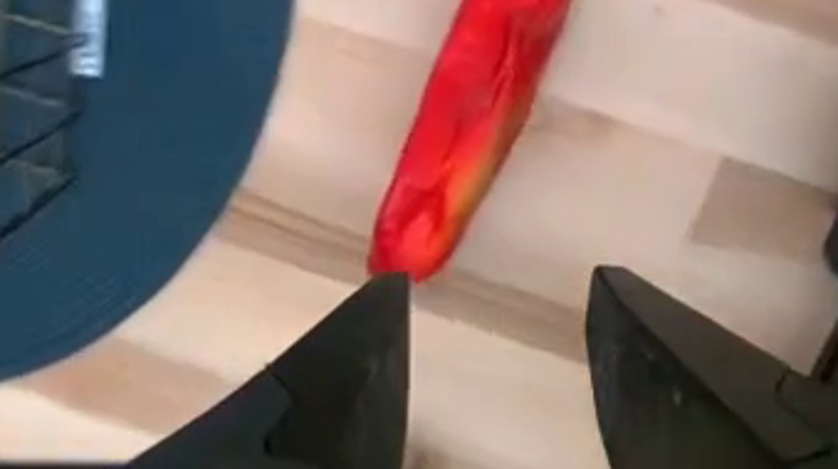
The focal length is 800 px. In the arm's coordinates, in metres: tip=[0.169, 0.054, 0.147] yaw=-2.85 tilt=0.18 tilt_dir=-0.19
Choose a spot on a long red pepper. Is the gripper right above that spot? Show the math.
Long red pepper: at (475, 85)
Going straight down, the gripper lands at: (536, 105)
Error right in the image ~ -0.018 m
Error up in the image ~ 0.007 m
Image right, in the arm's axes = (cos(yaw), sin(yaw)) = (cos(-2.85), sin(-2.85)) = (-0.958, -0.287)
Image up, in the arm's axes = (-sin(yaw), cos(yaw)) = (0.287, -0.958)
Move = error right * image right + error up * image up = -0.018 * (-0.958, -0.287) + 0.007 * (0.287, -0.958) = (0.019, -0.002) m
Goal = tip + move = (0.169, 0.054) + (0.019, -0.002) = (0.188, 0.052) m
Distance to move = sqrt(0.019**2 + (-0.002)**2) = 0.019 m
Lined up (within 0.02 m)? 0.019 < 0.02, so yes
